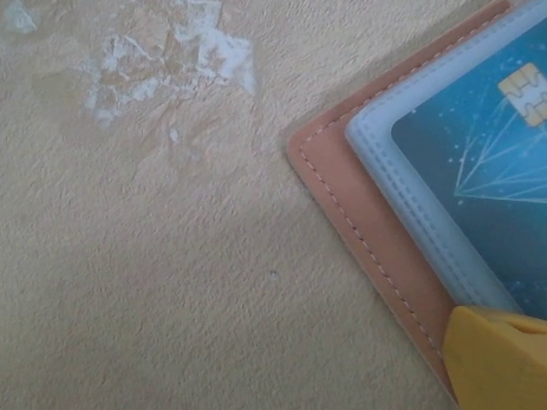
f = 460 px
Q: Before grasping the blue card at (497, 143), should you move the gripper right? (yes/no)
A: yes
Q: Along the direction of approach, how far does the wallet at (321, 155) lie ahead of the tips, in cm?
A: I'd say 2.6 centimeters.
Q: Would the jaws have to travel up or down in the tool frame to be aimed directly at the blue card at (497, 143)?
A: Move up.
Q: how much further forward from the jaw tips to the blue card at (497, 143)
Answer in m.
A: About 0.014 meters, forward only.
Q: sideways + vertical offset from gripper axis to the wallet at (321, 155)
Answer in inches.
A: It's 1.0 inches to the right and 1.1 inches up in the gripper's frame.
